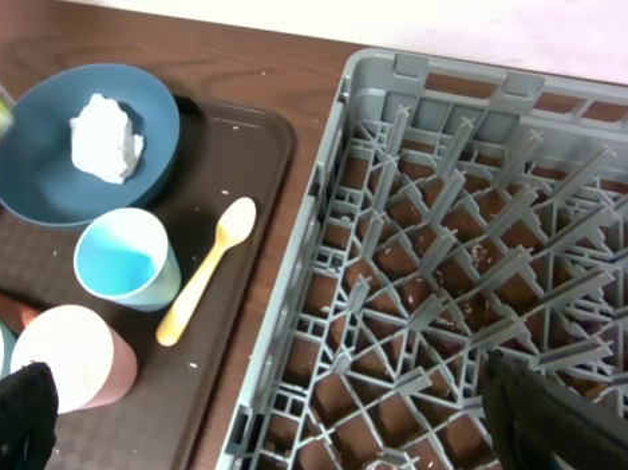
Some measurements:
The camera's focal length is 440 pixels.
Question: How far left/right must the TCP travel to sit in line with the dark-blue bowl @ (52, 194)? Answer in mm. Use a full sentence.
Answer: The horizontal offset in the image from the tool tip to the dark-blue bowl @ (52, 194) is 228 mm to the left.

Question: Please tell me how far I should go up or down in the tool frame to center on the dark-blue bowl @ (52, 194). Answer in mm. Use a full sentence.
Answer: The up/down offset of the dark-blue bowl @ (52, 194) from the tool axis, in the gripper's frame, is 80 mm down.

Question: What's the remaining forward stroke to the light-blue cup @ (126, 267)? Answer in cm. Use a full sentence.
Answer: The fingertips would draw even with the light-blue cup @ (126, 267) after a forward move of 27.1 cm.

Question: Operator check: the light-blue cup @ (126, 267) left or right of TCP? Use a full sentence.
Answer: For alignment with the light-blue cup @ (126, 267), the direction of travel is left.

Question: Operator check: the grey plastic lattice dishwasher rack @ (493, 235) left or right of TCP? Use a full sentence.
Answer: Relative to the gripper, the grey plastic lattice dishwasher rack @ (493, 235) is on the right.

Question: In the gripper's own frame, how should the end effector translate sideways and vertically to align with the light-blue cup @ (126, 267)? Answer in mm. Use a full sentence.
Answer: The sideways and vertical offset from the gripper's axis to the light-blue cup @ (126, 267) is 122 mm to the left and 114 mm down.

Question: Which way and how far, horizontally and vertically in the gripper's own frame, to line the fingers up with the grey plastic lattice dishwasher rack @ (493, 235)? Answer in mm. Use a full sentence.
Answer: To line the gripper up with the grey plastic lattice dishwasher rack @ (493, 235) in its own frame, it should move 210 mm to the right and 90 mm down.

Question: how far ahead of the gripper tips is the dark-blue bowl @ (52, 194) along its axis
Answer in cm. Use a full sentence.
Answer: To be level with the dark-blue bowl @ (52, 194), the gripper must still advance 37.2 cm.

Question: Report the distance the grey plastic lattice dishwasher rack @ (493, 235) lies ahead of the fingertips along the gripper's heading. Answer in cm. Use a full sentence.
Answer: Ignoring sideways offset, the grey plastic lattice dishwasher rack @ (493, 235) is ahead of the fingertips along the tool axis by 29.0 cm.

